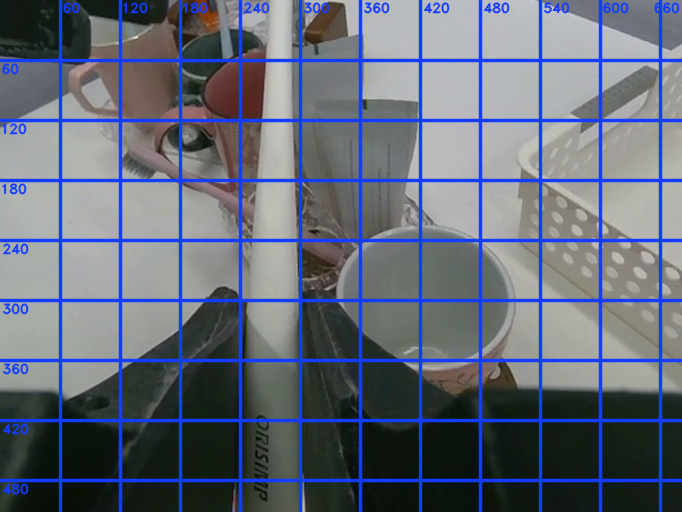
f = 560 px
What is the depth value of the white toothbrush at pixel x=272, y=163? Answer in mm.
~139 millimeters
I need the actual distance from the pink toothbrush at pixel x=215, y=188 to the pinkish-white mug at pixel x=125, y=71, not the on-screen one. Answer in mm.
~248 millimeters
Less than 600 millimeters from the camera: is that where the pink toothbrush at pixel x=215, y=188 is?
yes
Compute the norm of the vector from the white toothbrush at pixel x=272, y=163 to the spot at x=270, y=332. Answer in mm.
~45 millimeters
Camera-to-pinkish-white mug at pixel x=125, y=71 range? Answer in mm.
~492 millimeters
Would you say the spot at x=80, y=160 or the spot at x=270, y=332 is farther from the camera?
the spot at x=80, y=160
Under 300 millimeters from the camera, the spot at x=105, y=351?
no
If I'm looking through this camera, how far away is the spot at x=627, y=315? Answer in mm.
~383 millimeters
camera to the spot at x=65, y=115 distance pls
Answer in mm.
~608 millimeters
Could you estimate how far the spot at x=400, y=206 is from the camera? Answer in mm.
~307 millimeters
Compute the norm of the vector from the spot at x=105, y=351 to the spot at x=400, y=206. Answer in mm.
~255 millimeters
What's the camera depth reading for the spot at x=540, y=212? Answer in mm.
~394 millimeters
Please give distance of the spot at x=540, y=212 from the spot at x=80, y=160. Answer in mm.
~444 millimeters
